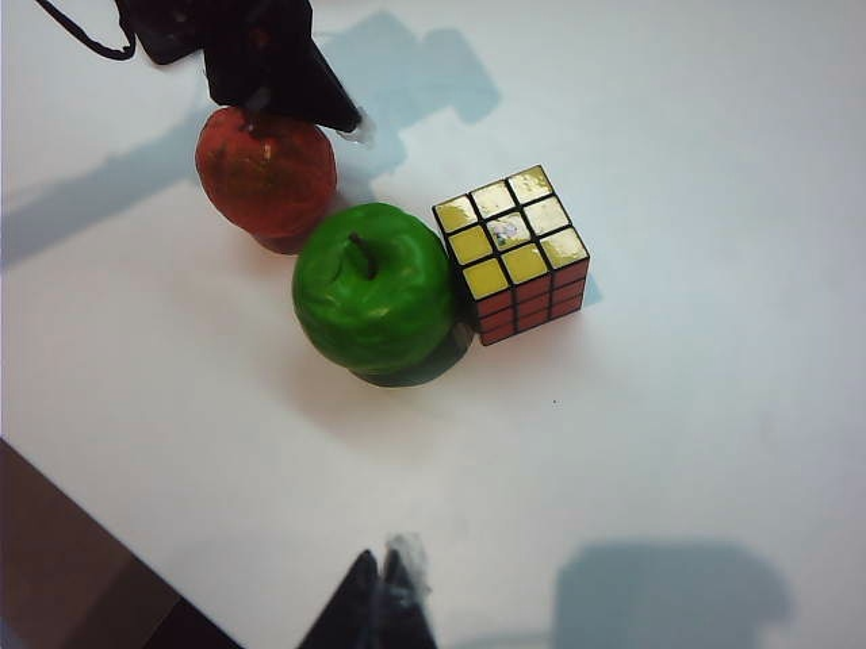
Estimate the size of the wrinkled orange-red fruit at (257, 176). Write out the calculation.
Physical size ≈ 7.1 cm
Edges: (196, 159), (332, 198)
Size in pixels = √((332 − 196)² + (198 − 159)²) = 141 px
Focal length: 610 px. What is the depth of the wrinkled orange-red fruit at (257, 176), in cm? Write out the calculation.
Distance from the camera = focal length × physical size / size in pixels = 610 × 7.1 / 141 = 30.7 cm
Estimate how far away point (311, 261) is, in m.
0.280
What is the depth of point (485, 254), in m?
0.283
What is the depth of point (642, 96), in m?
0.374
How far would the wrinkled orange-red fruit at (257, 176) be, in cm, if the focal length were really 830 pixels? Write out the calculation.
Distance from the camera = focal length × physical size / size in pixels = 830 × 7.1 / 141 = 41.8 cm
